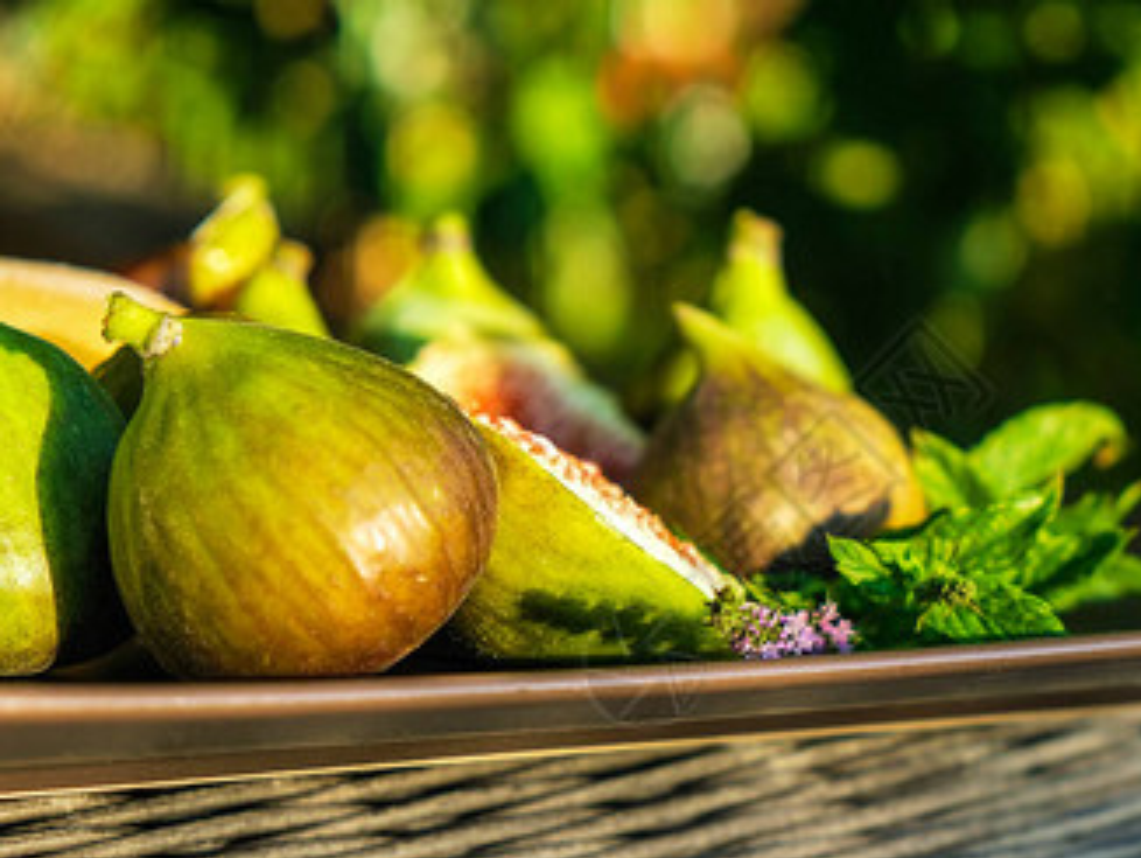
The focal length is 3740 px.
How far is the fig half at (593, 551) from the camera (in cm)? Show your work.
Edge pixels: (472, 589), (734, 589)
Physical span ≈ 4.1 cm
Span in pixels = 734 - 472 = 262 px
Distance = focal length × physical span / span in pixels = 3740 × 4.1 / 262 = 58.5 cm
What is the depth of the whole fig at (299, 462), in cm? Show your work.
Edge pixels: (107, 487), (496, 484)
Physical span ≈ 5.7 cm
Span in pixels = √((496 - 107)² + (487 - 484)²) = 389 px
Distance = focal length × physical span / span in pixels = 3740 × 5.7 / 389 = 54.8 cm
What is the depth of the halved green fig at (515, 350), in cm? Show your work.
Edge pixels: (404, 272), (639, 455)
Physical span ≈ 5.7 cm
Span in pixels = √((639 - 404)² + (455 - 272)²) = 298 px
Distance = focal length × physical span / span in pixels = 3740 × 5.7 / 298 = 71.5 cm
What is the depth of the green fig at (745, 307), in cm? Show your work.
Edge pixels: (739, 210), (851, 392)
Physical span ≈ 4.3 cm
Span in pixels = √((851 - 739)² + (392 - 210)²) = 214 px
Distance = focal length × physical span / span in pixels = 3740 × 4.3 / 214 = 75.1 cm
